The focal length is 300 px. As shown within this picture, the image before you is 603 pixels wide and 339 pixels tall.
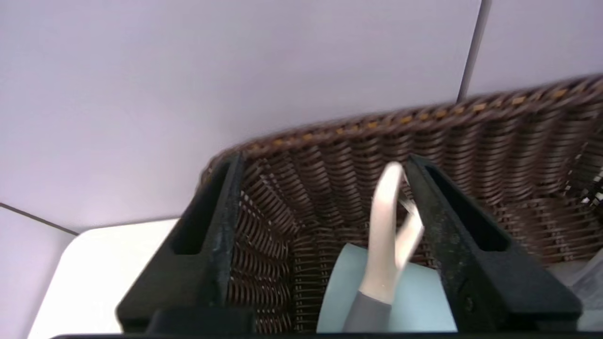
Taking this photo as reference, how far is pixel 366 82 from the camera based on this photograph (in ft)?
0.55

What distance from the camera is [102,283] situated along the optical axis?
0.30 metres

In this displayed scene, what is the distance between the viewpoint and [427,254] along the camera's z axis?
228 millimetres

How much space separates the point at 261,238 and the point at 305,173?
0.06m

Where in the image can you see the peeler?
(389, 235)

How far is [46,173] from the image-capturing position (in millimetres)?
244

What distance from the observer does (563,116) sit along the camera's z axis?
173 mm

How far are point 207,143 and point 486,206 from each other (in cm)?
21.7

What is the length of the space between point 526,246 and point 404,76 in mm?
158

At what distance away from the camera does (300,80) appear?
0.17 metres

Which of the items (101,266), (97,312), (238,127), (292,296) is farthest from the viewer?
(101,266)

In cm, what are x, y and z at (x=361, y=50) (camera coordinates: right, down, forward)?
(3.0, -6.0, 15.1)

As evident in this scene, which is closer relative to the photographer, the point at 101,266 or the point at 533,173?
the point at 533,173

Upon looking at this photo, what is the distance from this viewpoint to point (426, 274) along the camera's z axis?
16.5 cm

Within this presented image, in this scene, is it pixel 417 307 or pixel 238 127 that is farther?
pixel 238 127

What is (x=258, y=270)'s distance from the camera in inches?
8.33

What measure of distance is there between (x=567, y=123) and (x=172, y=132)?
24.5 centimetres

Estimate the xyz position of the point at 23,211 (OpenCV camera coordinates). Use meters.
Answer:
(-0.275, 0.039, 0.298)
